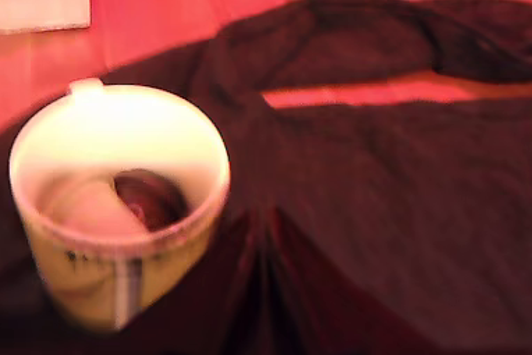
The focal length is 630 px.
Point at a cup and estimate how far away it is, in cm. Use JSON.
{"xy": [106, 267], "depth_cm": 22.6}
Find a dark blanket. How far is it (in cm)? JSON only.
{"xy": [418, 258], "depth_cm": 31.8}
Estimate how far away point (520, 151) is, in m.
0.381
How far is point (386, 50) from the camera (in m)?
0.425
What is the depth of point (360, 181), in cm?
34.9
